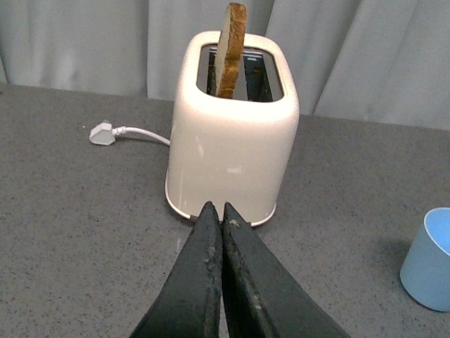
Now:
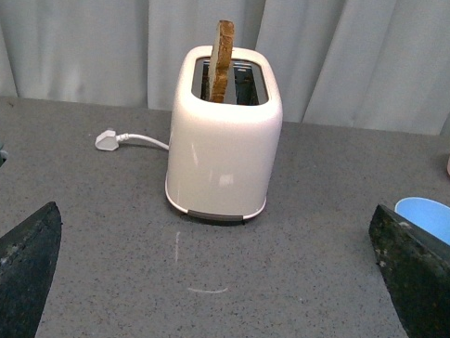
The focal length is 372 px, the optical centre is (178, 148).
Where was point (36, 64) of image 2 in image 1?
[27, 48]
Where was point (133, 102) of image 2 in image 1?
[131, 91]
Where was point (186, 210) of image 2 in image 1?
[188, 215]
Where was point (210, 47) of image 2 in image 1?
[217, 33]
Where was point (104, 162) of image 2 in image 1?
[99, 158]
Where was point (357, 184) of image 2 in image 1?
[374, 185]
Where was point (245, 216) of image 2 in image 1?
[253, 223]
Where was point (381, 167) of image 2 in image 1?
[399, 166]
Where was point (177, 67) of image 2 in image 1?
[180, 54]
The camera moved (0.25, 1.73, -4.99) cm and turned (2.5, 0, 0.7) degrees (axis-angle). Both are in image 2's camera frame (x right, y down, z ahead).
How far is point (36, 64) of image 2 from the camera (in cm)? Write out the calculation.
Same point in image 1: (27, 48)
Lens distortion: small
Corrected for the turn = (27, 48) rotated by (-2.5, 0, -0.7) degrees = (27, 67)
Shift in x = 27 - 36 = -9 px, too small to triangulate
Depth by eye ≈ 73.5 cm
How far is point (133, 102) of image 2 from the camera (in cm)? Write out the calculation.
Same point in image 1: (131, 91)
Lens distortion: small
Corrected for the turn = (131, 91) rotated by (-2.5, 0, -0.7) degrees = (131, 108)
Shift in y = 108 - 102 = 6 px, too small to triangulate
Depth by eye ≈ 76.0 cm
